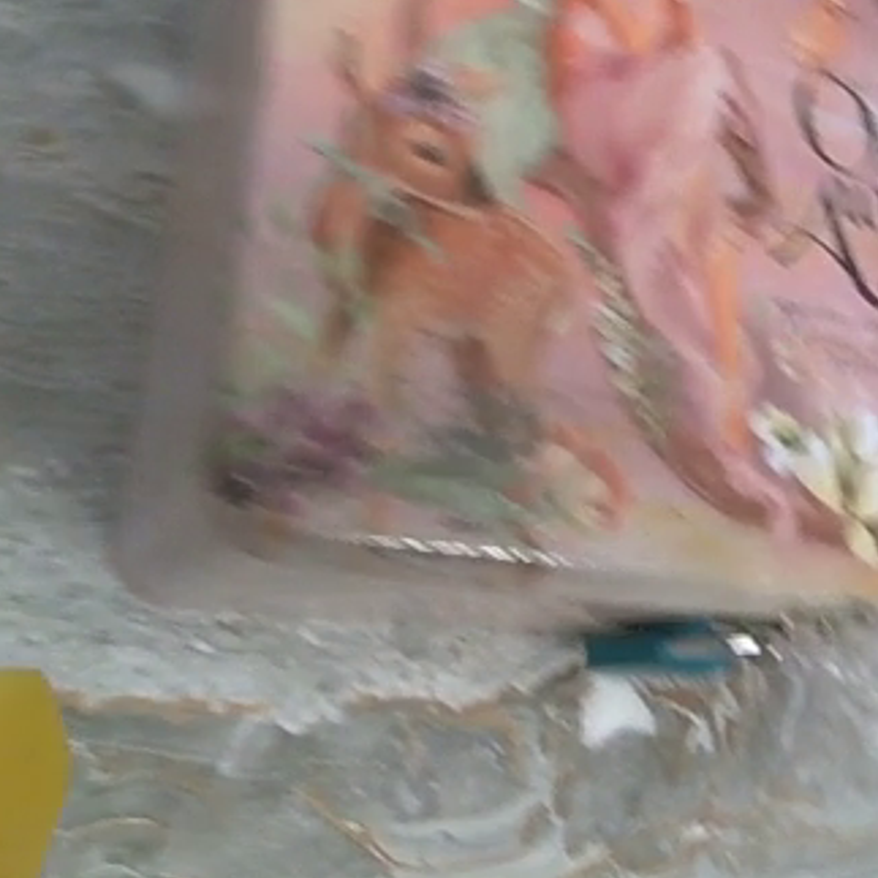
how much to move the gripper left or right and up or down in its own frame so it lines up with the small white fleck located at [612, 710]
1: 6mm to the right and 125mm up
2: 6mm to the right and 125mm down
2
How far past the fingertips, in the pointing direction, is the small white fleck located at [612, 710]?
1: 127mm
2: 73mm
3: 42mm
1
